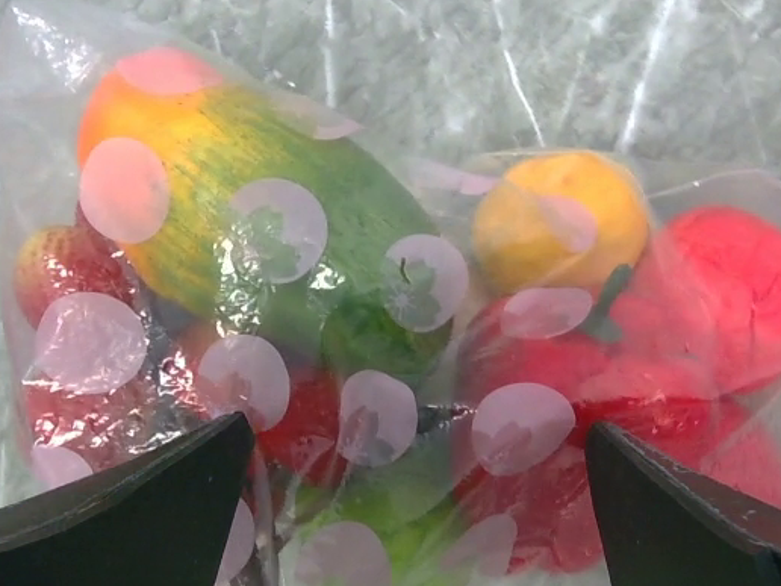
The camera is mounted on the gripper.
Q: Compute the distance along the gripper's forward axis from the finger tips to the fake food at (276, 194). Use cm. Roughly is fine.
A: Around 4 centimetres forward.
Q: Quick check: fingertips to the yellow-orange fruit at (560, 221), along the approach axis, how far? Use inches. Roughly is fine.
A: Around 3 inches forward.
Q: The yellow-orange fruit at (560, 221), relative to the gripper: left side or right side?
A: Right, no doubt.
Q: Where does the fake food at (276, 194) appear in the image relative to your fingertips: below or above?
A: The fake food at (276, 194) appears above the fingertips in the image.
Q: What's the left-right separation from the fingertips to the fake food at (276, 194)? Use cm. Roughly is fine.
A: 3 centimetres to the left, approximately.
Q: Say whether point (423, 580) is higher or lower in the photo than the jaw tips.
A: In the photo, point (423, 580) appears lower than the jaw tips.
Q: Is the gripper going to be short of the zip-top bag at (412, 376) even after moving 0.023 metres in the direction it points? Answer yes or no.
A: No
